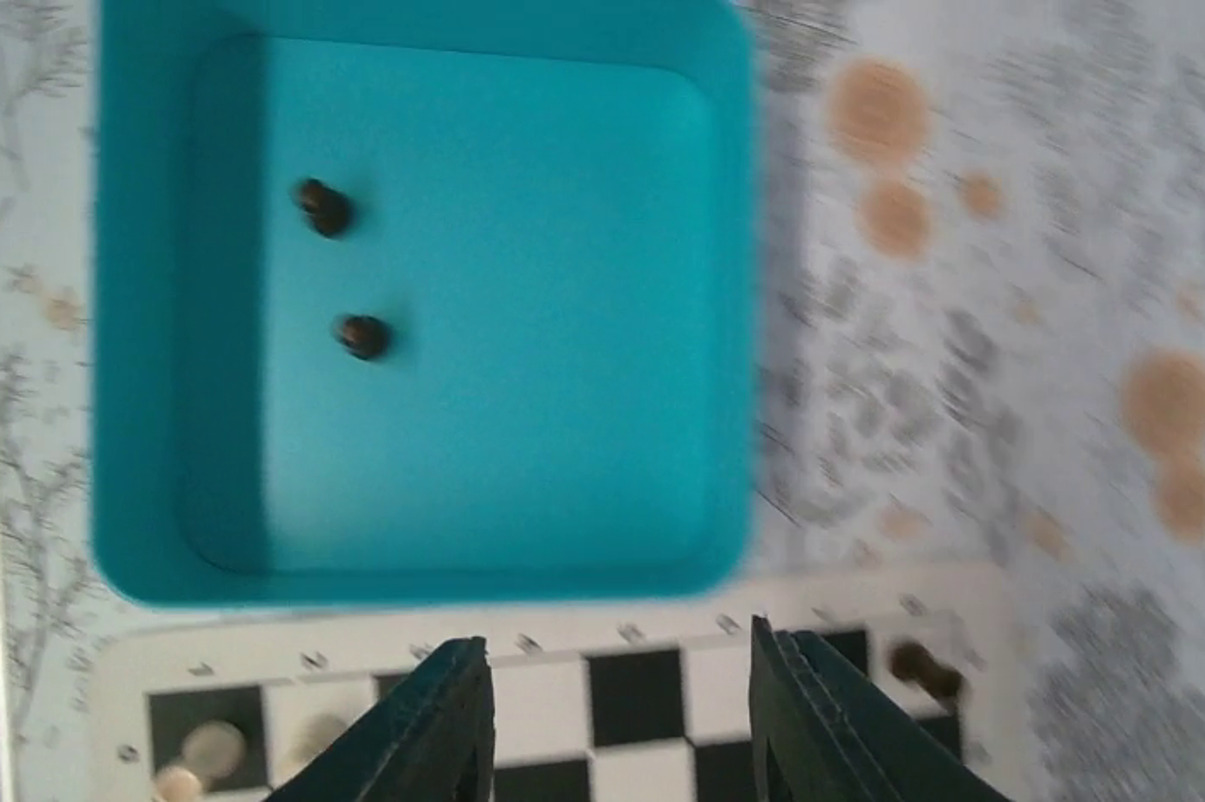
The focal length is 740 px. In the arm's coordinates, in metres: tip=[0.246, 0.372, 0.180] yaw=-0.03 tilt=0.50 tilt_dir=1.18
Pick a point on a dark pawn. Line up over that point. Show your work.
Dark pawn: pixel (325, 205)
Spot straight below the gripper: (554, 524)
Offset right in the image ≈ -0.074 m
Offset up in the image ≈ 0.106 m
Image right, in the arm's axes = (cos(yaw), sin(yaw)) = (cos(-0.03), sin(-0.03)) = (1.000, -0.030)
Image up, in the arm's axes = (-sin(yaw), cos(yaw)) = (0.030, 1.000)
Move = offset right × image right + offset up × image up = -0.074 × (1.000, -0.030) + 0.106 × (0.030, 1.000) = (-0.071, 0.108) m
Target = tip + move = (0.246, 0.372) + (-0.071, 0.108) = (0.175, 0.480) m
Length of the move = √((-0.071)² + 0.108²) = 0.129 m
Already lined up (within 0.02 m)? 0.129 ≥ 0.02, so no
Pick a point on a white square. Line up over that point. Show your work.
White square: pixel (642, 775)
Spot straight below the gripper: (554, 524)
Offset right in the image ≈ 0.031 m
Offset up in the image ≈ -0.094 m
Image right, in the arm's axes = (cos(yaw), sin(yaw)) = (cos(-0.03), sin(-0.03)) = (1.000, -0.030)
Image up, in the arm's axes = (-sin(yaw), cos(yaw)) = (0.030, 1.000)
Move = offset right × image right + offset up × image up = 0.031 × (1.000, -0.030) + (-0.094) × (0.030, 1.000) = (0.028, -0.095) m
Target = tip + move = (0.246, 0.372) + (0.028, -0.095) = (0.274, 0.277) m
Length of the move = √(0.028² + (-0.095)²) = 0.099 m
Already lined up (within 0.02 m)? 0.099 ≥ 0.02, so no
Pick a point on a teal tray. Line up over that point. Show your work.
Teal tray: pixel (506, 464)
Spot straight below the gripper: (554, 524)
Offset right in the image ≈ -0.018 m
Offset up in the image ≈ 0.021 m
Image right, in the arm's axes = (cos(yaw), sin(yaw)) = (cos(-0.03), sin(-0.03)) = (1.000, -0.030)
Image up, in the arm's axes = (-sin(yaw), cos(yaw)) = (0.030, 1.000)
Move = offset right × image right + offset up × image up = -0.018 × (1.000, -0.030) + 0.021 × (0.030, 1.000) = (-0.017, 0.022) m
Target = tip + move = (0.246, 0.372) + (-0.017, 0.022) = (0.229, 0.394) m
Length of the move = √((-0.017)² + 0.022²) = 0.028 m
Already lined up (within 0.02 m)? 0.028 ≥ 0.02, so no
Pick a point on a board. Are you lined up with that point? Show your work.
Board: pixel (622, 715)
Spot straight below the gripper: (554, 524)
Offset right in the image ≈ 0.024 m
Offset up in the image ≈ -0.071 m
Image right, in the arm's axes = (cos(yaw), sin(yaw)) = (cos(-0.03), sin(-0.03)) = (1.000, -0.030)
Image up, in the arm's axes = (-sin(yaw), cos(yaw)) = (0.030, 1.000)
Move = offset right × image right + offset up × image up = 0.024 × (1.000, -0.030) + (-0.071) × (0.030, 1.000) = (0.022, -0.072) m
Target = tip + move = (0.246, 0.372) + (0.022, -0.072) = (0.268, 0.300) m
Length of the move = √(0.022² + (-0.072)²) = 0.075 m
Lined up (within 0.02 m)? 0.075 ≥ 0.02, so no
